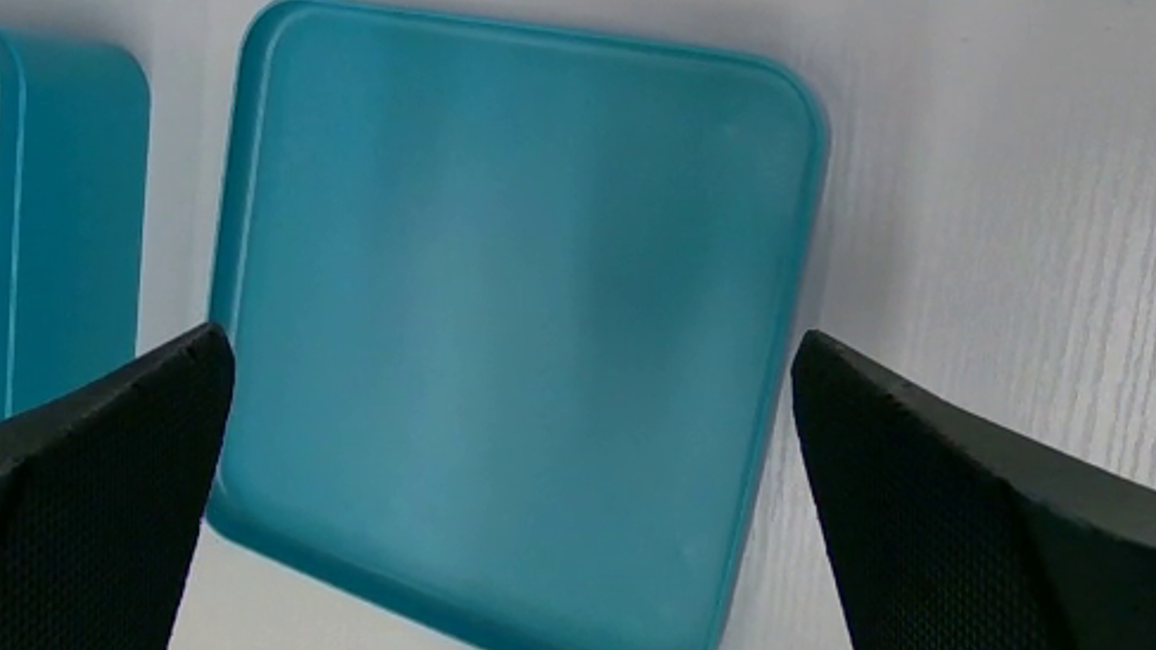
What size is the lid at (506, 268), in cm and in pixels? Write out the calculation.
Real size ~ 18.7 cm
Edge pixels: (446, 631), (546, 29)
Apparent size = sqrt((546 - 446)**2 + (631 - 29)**2) = 610 px
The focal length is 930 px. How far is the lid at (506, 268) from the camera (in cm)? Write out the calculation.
Distance = focal length * real size / apparent size = 930 * 18.7 / 610 = 28.5 cm
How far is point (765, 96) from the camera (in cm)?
24.7
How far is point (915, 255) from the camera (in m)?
0.23
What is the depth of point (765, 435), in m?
0.25
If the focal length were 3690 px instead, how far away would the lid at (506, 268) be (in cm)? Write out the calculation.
Distance = focal length * real size / apparent size = 3690 * 18.7 / 610 = 113.1 cm
